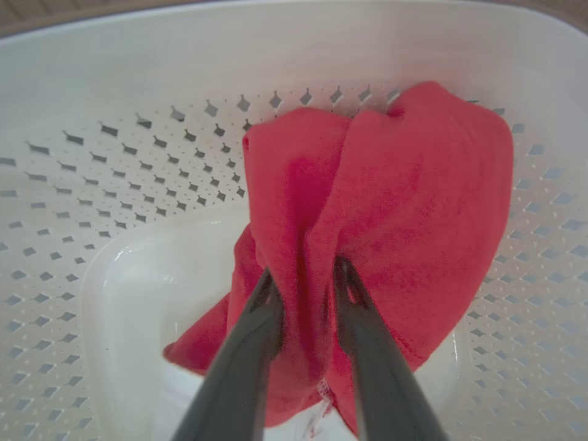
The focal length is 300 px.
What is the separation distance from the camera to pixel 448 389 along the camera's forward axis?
0.229 metres

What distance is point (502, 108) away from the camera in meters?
0.145

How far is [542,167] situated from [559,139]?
1.5cm

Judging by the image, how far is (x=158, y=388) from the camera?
206 millimetres

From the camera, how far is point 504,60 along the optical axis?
13.2 cm

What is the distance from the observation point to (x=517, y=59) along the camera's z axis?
0.128m

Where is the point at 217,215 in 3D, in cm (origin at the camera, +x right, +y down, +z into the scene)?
(-5.5, -0.3, 22.4)

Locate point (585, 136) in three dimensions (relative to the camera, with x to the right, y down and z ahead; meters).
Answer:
(0.131, -0.038, 0.121)

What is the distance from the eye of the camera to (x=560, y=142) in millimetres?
130

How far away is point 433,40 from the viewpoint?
5.24 inches

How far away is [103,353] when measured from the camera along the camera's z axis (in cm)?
20.7

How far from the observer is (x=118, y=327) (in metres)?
0.213

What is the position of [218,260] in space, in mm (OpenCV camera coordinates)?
(-54, 29, 223)
